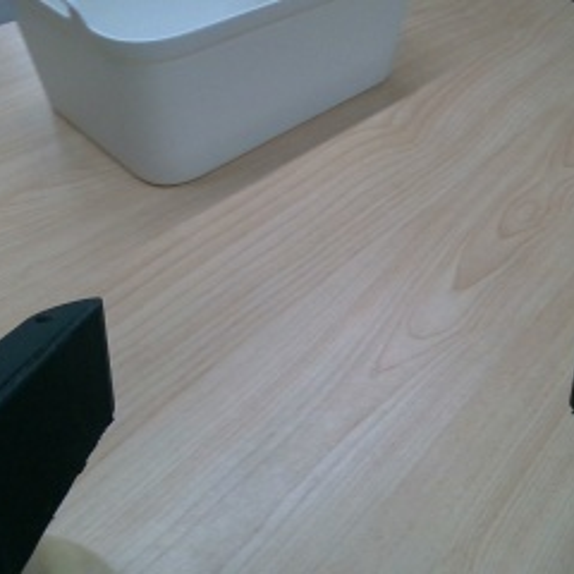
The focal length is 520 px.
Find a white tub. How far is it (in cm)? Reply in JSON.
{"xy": [182, 77], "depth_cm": 27.6}
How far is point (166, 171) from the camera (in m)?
0.32
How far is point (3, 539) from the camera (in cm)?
6.4
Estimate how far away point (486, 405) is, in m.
0.24
